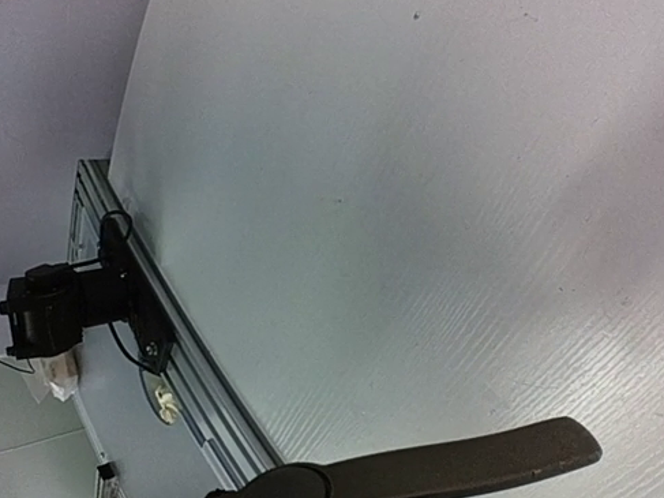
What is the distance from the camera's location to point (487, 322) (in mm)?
226

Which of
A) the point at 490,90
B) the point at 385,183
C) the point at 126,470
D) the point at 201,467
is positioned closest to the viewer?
the point at 490,90

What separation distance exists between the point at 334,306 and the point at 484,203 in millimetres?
123

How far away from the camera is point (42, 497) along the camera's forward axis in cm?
166.7

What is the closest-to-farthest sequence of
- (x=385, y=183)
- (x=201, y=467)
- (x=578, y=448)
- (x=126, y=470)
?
(x=578, y=448) → (x=385, y=183) → (x=201, y=467) → (x=126, y=470)

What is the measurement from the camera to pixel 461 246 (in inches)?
9.17

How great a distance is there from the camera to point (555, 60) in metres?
0.185

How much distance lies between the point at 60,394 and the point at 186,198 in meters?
0.606

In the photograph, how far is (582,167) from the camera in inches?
7.25

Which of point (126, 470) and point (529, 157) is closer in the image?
point (529, 157)

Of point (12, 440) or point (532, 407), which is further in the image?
point (12, 440)

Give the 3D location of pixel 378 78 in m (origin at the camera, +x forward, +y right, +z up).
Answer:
(0.256, 0.027, 0.097)

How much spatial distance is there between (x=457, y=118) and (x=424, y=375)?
14.1cm

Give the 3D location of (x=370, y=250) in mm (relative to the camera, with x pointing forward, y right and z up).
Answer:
(275, 22, -1)

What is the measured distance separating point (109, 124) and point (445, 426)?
528 mm

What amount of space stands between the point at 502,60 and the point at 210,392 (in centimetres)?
36.5

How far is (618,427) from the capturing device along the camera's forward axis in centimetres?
17.9

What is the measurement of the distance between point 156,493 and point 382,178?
1.980 feet

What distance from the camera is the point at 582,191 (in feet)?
0.608

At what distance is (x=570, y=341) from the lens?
0.641 feet

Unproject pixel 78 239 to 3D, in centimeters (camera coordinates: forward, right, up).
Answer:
(62.9, -37.6, 1.8)

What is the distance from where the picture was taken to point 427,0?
0.739ft

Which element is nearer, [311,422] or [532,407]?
[532,407]
